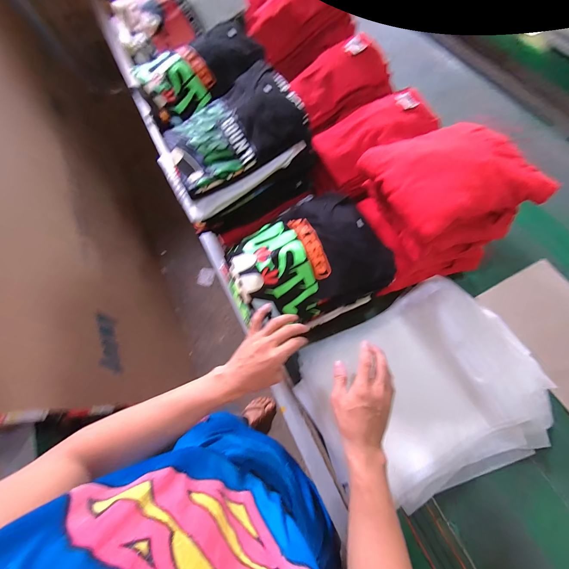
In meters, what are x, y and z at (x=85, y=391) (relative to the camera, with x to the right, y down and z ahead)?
(-0.573, 0.310, 0.760)

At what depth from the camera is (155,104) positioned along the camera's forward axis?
613 millimetres

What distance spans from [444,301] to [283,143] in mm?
462

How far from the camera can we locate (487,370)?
522 millimetres

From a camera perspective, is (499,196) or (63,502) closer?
(63,502)

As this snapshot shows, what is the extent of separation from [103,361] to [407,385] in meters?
0.853

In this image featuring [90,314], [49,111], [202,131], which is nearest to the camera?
[202,131]

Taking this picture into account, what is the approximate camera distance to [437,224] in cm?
43.3

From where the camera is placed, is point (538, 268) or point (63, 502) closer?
point (63, 502)

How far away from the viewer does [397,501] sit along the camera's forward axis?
47.5 cm

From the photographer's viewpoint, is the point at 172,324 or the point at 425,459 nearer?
the point at 425,459

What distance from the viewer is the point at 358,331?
61.4 centimetres

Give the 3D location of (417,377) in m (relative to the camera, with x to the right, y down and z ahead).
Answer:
(0.275, 0.192, 0.544)

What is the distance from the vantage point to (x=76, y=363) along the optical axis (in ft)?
2.397

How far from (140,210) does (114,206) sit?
0.525 feet

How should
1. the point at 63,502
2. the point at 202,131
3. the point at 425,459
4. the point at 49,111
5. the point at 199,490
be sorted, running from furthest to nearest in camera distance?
the point at 49,111 > the point at 202,131 > the point at 425,459 > the point at 199,490 > the point at 63,502

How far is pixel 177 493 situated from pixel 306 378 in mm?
328

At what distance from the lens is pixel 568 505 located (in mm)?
490

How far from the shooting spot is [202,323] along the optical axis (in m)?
1.483

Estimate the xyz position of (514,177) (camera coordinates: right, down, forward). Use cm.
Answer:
(39.3, -18.3, 45.0)

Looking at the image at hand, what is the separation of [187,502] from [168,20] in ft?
3.339

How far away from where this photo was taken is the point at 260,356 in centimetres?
40.0

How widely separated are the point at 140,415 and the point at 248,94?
0.615 metres
